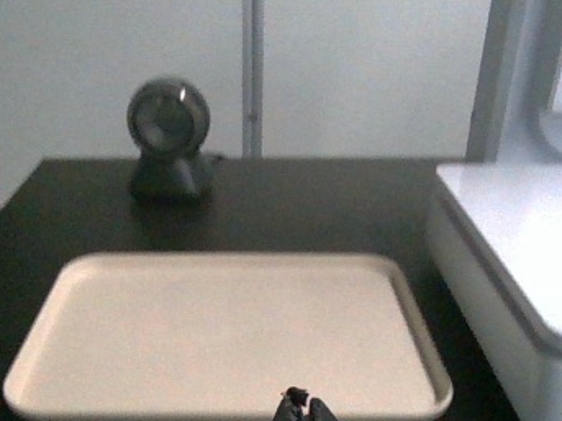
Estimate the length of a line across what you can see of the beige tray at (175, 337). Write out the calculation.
Actual size ~ 30.2 cm
Edges: (28, 337), (430, 339)
Size in the image = sqrt((430 - 28)**2 + (339 - 337)**2) = 402 px
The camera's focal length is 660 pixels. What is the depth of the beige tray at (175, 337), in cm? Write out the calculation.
Depth = focal length * actual size / size in the image = 660 * 30.2 / 402 = 49.6 cm
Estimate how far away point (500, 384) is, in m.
0.451
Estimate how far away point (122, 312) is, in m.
0.547
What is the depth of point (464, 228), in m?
0.502
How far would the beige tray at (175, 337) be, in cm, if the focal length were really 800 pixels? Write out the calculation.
Depth = focal length * actual size / size in the image = 800 * 30.2 / 402 = 60.1 cm
